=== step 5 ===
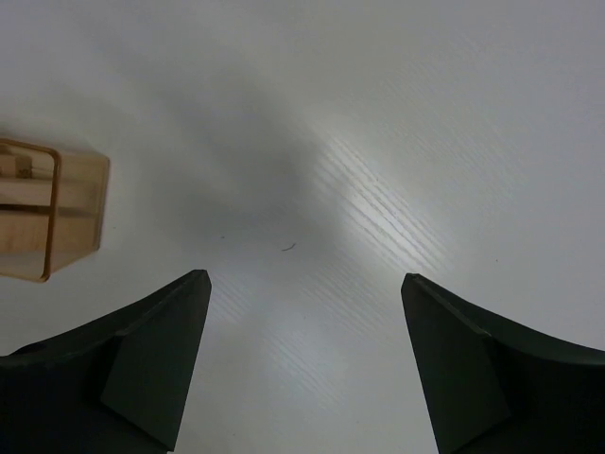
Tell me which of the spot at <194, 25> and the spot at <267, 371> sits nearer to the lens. The spot at <194, 25>
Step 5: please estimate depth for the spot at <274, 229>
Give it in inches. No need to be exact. 11 inches
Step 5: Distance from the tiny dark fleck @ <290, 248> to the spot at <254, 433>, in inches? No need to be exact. 6 inches
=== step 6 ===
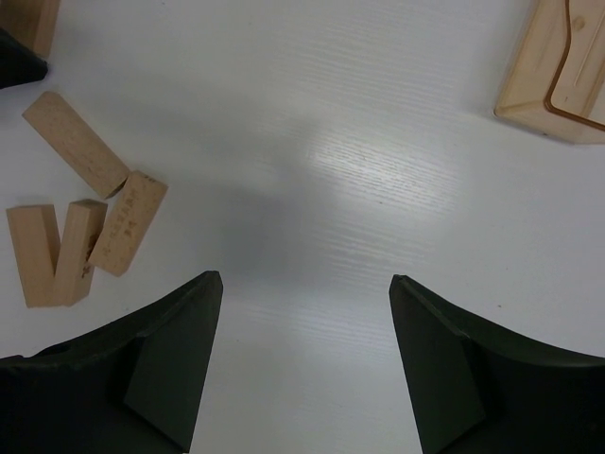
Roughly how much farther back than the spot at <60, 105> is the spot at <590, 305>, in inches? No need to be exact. 2 inches
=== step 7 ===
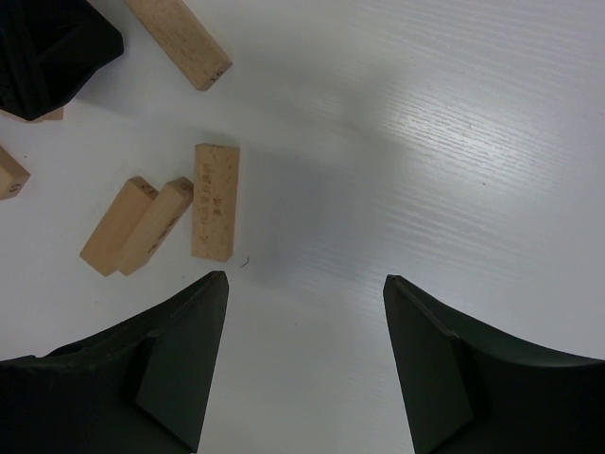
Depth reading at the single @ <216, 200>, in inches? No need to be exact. 9 inches
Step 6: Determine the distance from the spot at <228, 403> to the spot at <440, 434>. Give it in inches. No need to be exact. 10 inches
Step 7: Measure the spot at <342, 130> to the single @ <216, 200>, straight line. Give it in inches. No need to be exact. 4 inches
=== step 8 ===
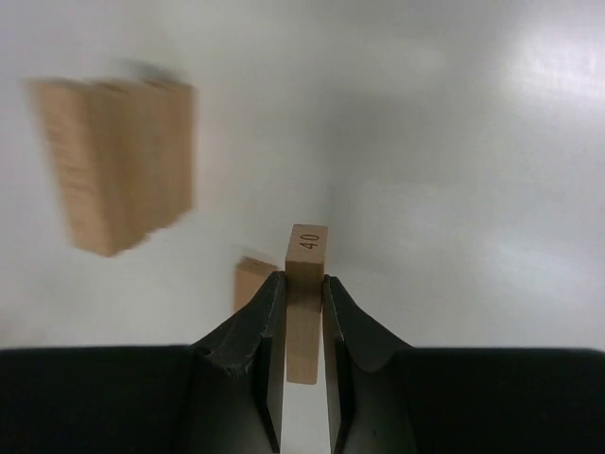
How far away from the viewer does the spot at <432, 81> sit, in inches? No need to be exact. 6 inches
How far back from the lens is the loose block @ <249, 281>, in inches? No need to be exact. 9 inches
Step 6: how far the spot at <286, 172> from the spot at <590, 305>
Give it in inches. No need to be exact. 11 inches
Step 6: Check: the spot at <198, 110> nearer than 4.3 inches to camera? No
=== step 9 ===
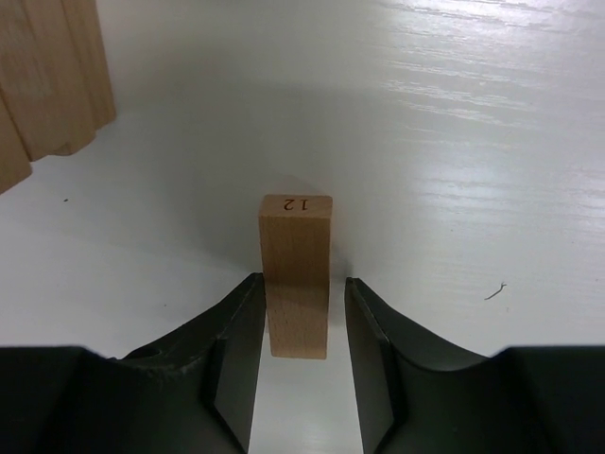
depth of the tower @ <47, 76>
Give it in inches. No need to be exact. 3 inches
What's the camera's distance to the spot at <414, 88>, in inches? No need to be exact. 4 inches
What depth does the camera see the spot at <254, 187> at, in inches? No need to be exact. 5 inches
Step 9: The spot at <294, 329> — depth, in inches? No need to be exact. 6 inches
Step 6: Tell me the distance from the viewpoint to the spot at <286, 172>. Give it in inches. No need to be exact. 11 inches
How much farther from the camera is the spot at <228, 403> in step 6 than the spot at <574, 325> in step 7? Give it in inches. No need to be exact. 3 inches
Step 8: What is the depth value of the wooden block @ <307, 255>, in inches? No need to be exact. 5 inches
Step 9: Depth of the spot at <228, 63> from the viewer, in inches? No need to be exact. 4 inches
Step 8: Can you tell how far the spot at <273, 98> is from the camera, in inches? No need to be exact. 8 inches
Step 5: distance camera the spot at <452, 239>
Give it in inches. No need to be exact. 11 inches
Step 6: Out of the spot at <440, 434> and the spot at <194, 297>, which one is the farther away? The spot at <194, 297>
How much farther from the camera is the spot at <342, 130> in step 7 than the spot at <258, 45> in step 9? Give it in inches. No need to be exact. 5 inches
